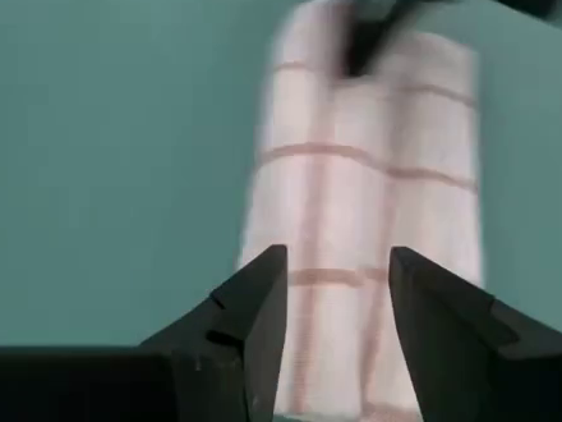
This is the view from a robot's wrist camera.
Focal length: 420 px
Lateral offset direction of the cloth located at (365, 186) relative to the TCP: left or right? right
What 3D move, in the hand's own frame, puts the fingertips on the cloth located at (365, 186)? 28 mm to the right, 23 mm down and 128 mm forward
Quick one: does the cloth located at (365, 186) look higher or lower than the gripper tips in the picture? higher
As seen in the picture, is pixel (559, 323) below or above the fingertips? below
